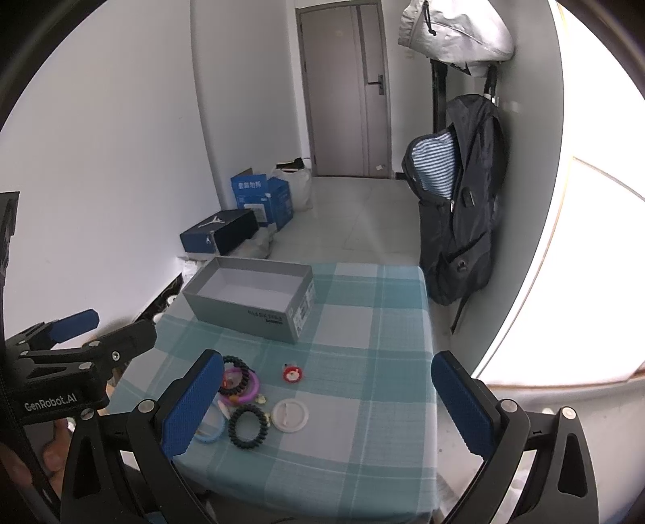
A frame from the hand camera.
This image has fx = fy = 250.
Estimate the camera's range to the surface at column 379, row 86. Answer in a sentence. The surface at column 379, row 86 sits 176.6 cm from the camera.
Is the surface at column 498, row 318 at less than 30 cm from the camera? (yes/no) no
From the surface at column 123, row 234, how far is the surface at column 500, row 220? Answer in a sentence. The distance of the surface at column 123, row 234 from the surface at column 500, row 220 is about 128.2 cm.
